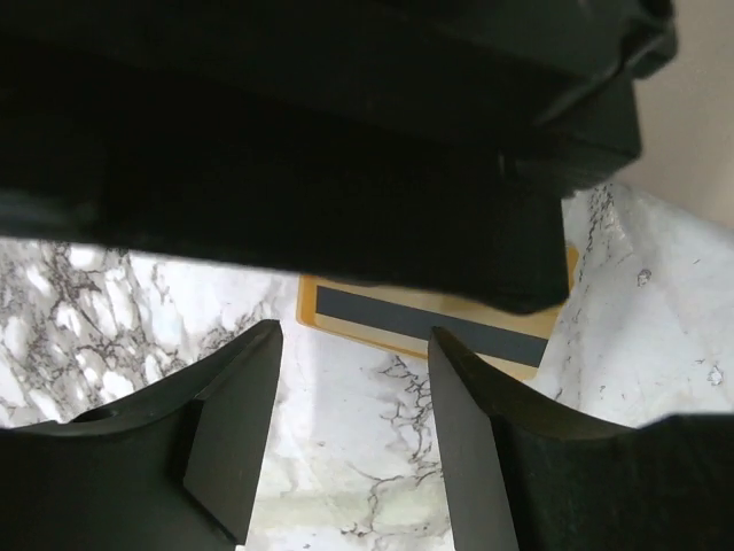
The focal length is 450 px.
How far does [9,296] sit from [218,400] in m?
0.214

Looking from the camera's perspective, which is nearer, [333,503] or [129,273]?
[129,273]

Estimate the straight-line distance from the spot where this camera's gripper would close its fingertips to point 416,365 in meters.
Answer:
0.042

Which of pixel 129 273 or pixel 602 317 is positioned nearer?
pixel 602 317

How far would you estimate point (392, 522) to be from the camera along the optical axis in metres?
0.229

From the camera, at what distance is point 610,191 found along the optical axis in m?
0.130

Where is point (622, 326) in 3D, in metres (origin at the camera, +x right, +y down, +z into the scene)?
(0.084, 0.015, 0.148)

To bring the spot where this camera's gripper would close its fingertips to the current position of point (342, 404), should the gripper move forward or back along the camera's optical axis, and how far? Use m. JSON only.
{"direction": "forward", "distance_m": 0.051}

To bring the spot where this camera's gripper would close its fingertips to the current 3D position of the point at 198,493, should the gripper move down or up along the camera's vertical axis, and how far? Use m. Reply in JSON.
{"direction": "down", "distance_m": 0.020}

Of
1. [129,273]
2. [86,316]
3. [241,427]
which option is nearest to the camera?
[241,427]

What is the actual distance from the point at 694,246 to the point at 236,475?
0.141 meters

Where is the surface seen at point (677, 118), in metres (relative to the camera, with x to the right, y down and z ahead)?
(0.082, -0.043, 0.118)

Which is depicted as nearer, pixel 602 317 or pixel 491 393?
pixel 491 393

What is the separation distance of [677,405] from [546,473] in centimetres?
13.8

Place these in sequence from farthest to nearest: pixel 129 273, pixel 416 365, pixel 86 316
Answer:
pixel 86 316 → pixel 129 273 → pixel 416 365

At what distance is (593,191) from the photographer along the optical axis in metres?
0.132

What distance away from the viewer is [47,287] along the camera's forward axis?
0.222m

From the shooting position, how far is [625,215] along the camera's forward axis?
5.20 inches

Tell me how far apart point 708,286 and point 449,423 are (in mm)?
93

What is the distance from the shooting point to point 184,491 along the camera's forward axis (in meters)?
0.076

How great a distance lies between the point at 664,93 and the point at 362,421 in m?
0.162

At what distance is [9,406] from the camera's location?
28.7cm

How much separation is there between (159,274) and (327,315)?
0.080 meters

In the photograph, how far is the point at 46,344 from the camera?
0.245 meters

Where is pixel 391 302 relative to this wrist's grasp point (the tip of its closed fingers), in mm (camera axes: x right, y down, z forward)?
(14, -11, 18)

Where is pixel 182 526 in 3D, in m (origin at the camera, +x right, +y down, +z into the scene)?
(-0.032, 0.042, 0.077)

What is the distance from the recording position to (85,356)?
0.785 feet
